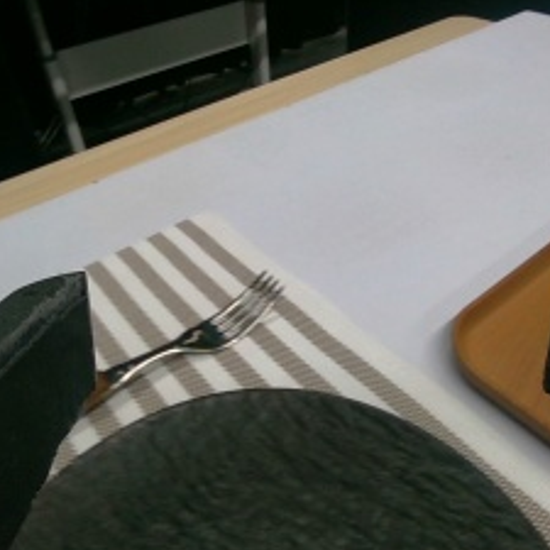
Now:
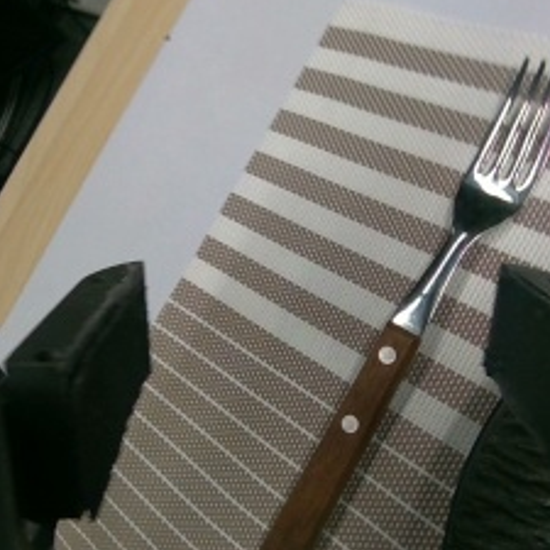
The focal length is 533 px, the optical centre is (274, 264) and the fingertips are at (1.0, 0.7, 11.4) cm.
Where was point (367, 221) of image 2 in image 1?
[132, 322]
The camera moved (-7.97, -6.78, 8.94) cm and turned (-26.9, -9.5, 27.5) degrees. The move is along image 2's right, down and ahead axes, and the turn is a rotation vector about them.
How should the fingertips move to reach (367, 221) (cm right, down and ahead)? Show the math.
Match in image 1: (132, 322)
Lens distortion: small
Corrected for the turn = (132, 322) rotated by (26.9, 9.5, -27.5) degrees = (201, 115)
Shift in x = 201 - 367 = -166 px
Pixels from centre = 201 - 274 = -73 px
Depth = (focal length · move right - pixels from centre · move ahead) / shift = (533 · (-7.97) - (-73) · 8.94) / (-166) = (-4248.01 - (-652.62)) / (-166) = -3595.39 / (-166) = 21.7 cm
Right of the camera = (x - centre x) · depth / focal length = (367 - 274) · 21.7 / 533 = 3.8 cm
Down from the camera = (y - centre y) · depth / focal length = (221 - 264) · 21.7 / 533 = -1.8 cm
From the fingertips = (right, down, depth) - fingertips = (3.8, -1.8, 21.7) - (1.0, 0.7, 11.4) = (2.8, -2.5, 10.3) cm
Between the fingers? no
